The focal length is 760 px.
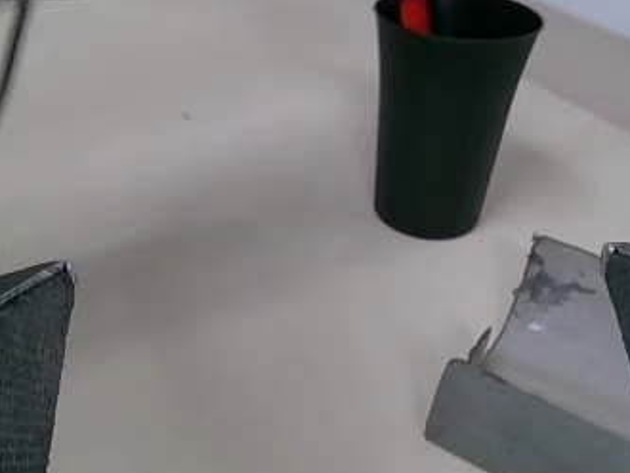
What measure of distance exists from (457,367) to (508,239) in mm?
161

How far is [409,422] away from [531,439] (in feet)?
0.150

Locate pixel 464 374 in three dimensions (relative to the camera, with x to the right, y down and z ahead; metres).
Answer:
(0.052, 0.048, 0.266)

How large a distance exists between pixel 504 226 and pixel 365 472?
0.657ft

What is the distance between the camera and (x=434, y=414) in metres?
0.276

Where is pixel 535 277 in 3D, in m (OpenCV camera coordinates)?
(0.095, 0.018, 0.334)

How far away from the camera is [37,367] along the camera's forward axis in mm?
84

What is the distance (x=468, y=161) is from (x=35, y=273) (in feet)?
1.021

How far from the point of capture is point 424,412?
295 millimetres

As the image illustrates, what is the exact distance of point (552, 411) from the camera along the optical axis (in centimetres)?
25.9

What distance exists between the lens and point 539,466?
10.46 inches

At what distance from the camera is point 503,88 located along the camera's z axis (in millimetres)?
360

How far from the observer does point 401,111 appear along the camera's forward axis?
36.2cm

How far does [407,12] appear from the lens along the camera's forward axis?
388 millimetres
